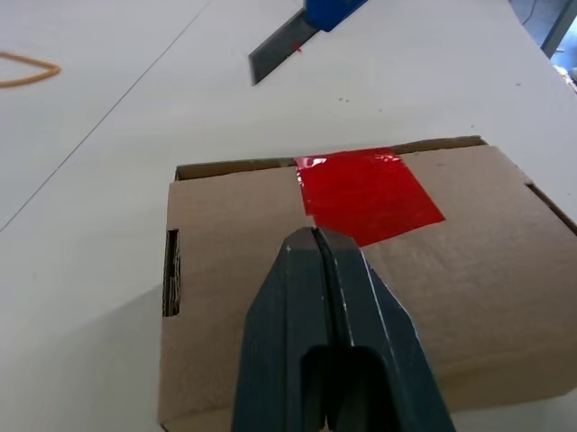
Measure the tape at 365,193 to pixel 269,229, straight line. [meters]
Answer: Roughly 0.038 m in a straight line.
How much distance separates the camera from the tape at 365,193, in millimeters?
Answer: Roughly 128 mm.
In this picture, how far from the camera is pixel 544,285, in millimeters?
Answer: 102 mm or so.
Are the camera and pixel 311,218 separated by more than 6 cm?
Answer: yes
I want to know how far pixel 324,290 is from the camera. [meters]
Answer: Roughly 0.065 m.
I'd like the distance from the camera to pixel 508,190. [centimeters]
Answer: Looks like 13.1 cm.
